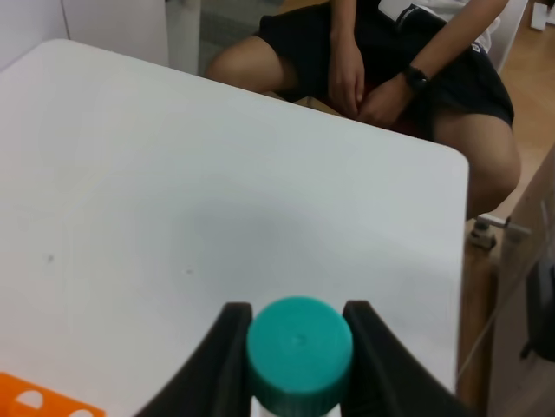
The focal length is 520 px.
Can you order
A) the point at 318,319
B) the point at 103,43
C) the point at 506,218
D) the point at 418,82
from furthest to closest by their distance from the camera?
1. the point at 506,218
2. the point at 418,82
3. the point at 103,43
4. the point at 318,319

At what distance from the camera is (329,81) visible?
1.138 metres

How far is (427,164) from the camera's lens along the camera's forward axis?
0.619 m

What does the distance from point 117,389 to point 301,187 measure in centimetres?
27.4

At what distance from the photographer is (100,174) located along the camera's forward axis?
20.96 inches

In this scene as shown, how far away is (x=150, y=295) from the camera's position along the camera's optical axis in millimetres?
437

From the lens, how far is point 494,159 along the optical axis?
953 millimetres

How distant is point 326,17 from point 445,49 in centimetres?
26.9

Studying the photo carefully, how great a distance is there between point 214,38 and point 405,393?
2.124 meters

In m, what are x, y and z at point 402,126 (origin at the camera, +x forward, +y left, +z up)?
(1.166, -0.265, 0.189)

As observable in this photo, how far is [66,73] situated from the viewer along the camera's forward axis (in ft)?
2.130

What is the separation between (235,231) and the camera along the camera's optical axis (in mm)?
501

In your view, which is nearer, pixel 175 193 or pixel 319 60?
pixel 175 193

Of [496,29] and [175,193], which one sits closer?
[175,193]

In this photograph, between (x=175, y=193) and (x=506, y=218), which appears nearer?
(x=175, y=193)

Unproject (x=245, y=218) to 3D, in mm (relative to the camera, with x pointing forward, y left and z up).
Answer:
(515, 36, -6)

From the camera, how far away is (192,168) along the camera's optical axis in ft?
1.827

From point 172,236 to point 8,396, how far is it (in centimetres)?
19.9

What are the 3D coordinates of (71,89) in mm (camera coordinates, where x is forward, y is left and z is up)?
(627, 250, 144)

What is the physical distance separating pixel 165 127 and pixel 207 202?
0.131m

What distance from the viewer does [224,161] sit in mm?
573

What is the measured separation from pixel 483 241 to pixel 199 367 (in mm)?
1484

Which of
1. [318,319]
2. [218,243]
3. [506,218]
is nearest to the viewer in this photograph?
[318,319]
